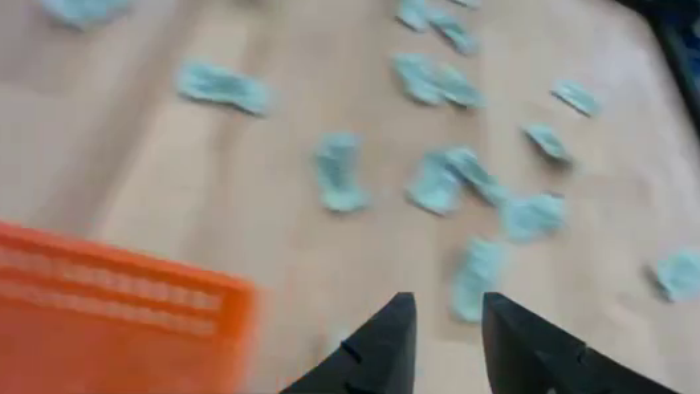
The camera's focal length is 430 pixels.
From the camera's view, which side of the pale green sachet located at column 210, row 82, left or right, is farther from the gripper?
left
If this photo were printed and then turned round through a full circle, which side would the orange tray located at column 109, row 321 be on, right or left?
left
